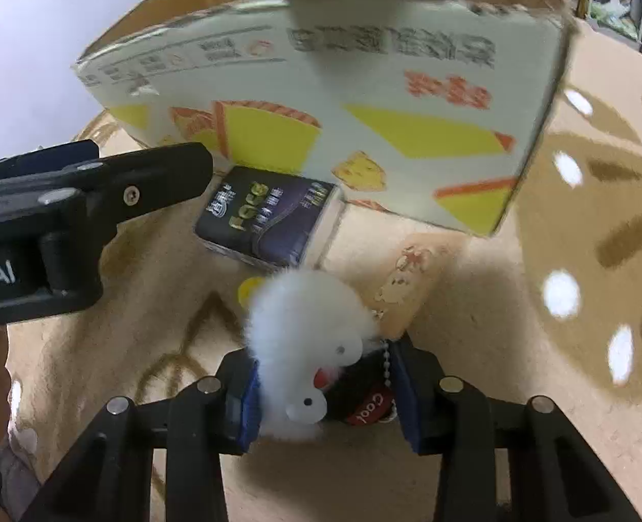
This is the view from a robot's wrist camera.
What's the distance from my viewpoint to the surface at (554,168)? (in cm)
14 cm, roughly.

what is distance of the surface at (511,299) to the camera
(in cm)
The camera is 12 cm from the surface at (511,299).

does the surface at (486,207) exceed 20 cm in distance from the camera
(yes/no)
No

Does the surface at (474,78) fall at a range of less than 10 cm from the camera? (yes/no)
Yes

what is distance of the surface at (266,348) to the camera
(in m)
Close to 0.10 m.

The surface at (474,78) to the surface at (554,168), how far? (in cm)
About 12 cm.

